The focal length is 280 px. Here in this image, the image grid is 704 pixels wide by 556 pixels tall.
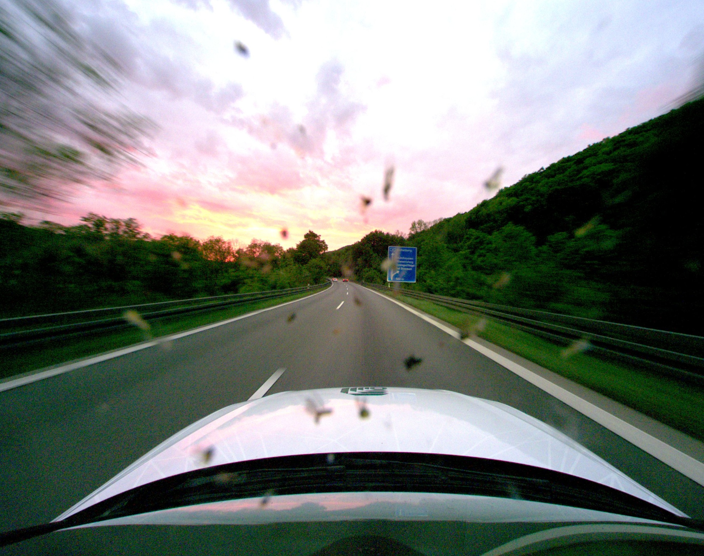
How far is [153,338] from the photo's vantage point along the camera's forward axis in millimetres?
8293

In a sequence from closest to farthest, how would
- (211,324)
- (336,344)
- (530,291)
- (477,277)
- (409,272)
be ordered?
(336,344) → (211,324) → (530,291) → (477,277) → (409,272)

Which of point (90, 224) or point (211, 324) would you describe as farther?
point (90, 224)

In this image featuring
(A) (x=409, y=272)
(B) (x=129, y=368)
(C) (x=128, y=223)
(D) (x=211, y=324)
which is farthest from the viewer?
(C) (x=128, y=223)

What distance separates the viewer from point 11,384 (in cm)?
453

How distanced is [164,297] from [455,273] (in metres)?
24.0

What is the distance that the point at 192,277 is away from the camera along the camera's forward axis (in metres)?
21.2

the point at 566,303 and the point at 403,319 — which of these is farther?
the point at 566,303

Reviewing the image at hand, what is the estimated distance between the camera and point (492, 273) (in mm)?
35498

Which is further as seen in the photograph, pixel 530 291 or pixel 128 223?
pixel 128 223

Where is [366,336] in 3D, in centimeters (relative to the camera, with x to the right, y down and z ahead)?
(42, 161, 792)

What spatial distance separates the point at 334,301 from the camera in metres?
22.0

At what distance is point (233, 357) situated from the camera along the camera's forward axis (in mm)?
5820

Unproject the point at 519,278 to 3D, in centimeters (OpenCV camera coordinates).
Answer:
(1043, 0, 1729)

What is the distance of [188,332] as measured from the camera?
915cm

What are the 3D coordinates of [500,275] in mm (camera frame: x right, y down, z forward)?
(17599, -263, 32955)

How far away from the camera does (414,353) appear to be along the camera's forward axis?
5.93m

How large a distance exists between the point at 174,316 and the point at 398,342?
746 cm

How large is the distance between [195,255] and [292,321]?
12169 millimetres

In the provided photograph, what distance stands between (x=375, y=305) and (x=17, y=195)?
1560 centimetres

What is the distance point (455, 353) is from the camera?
5.87 m

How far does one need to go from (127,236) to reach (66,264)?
1824 cm

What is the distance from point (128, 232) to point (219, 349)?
9267 cm
